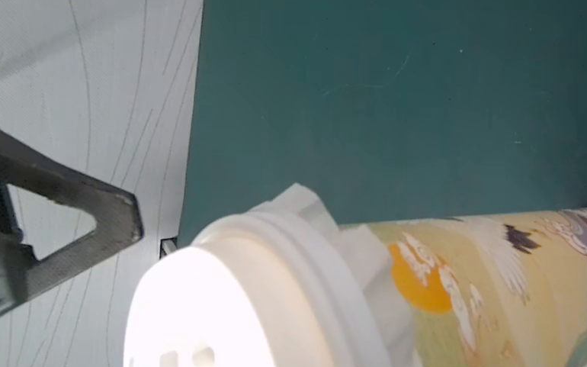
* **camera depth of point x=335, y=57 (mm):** 378
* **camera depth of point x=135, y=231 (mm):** 187
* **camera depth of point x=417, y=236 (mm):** 117
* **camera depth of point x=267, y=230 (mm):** 101
